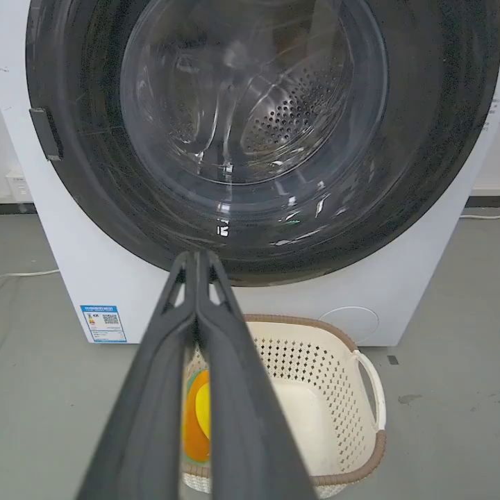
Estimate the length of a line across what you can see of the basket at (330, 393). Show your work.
Actual span ≈ 23.0 cm
Opposite edges: (299, 318), (365, 477)
Span in pixels = √((365 - 299)² + (477 - 318)²) = 172 px
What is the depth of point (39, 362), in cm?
69.5
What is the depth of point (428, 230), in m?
0.474
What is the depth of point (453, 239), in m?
0.921
